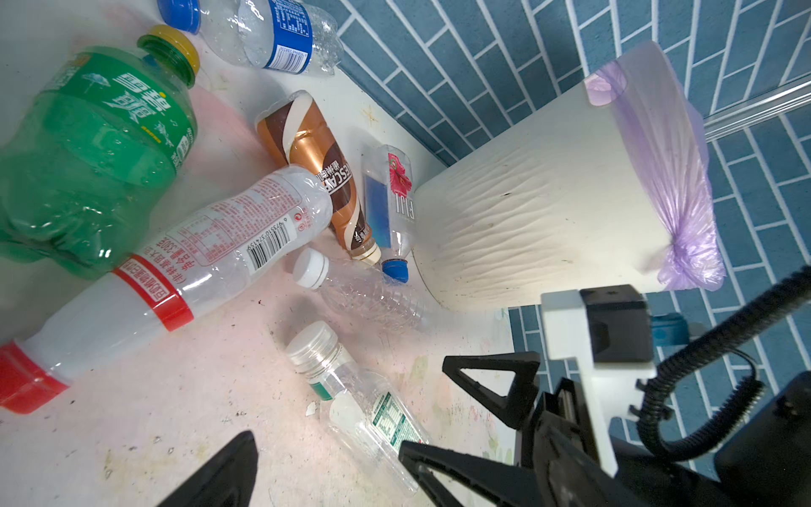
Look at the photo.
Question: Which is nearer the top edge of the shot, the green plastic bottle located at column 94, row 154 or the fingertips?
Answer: the green plastic bottle located at column 94, row 154

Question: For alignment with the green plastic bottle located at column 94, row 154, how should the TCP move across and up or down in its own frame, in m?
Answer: left 0.146 meters, up 0.076 meters

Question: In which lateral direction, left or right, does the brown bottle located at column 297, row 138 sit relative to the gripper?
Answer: left

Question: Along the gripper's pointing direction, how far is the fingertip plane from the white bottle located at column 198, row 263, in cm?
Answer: 9.4 centimeters

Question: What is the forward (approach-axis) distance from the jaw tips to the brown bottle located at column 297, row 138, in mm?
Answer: 205 millimeters

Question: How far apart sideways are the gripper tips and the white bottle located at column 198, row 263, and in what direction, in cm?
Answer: left 11.4 centimeters

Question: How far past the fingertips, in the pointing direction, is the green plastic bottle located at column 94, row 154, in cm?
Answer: 9.1 centimeters

